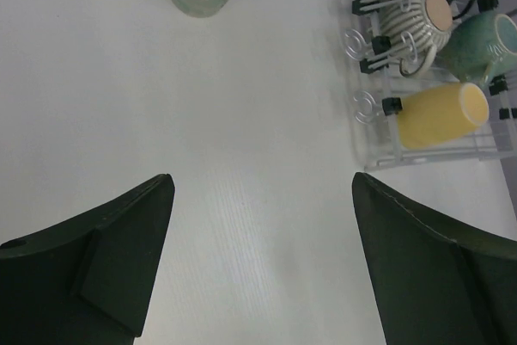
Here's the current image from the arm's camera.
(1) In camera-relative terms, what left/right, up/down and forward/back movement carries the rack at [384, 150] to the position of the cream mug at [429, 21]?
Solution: Right by 3.4 centimetres; up by 17.9 centimetres; back by 8.0 centimetres
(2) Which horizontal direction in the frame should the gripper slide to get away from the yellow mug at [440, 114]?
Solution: Left
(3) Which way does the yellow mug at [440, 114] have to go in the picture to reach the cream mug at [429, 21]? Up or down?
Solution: Up
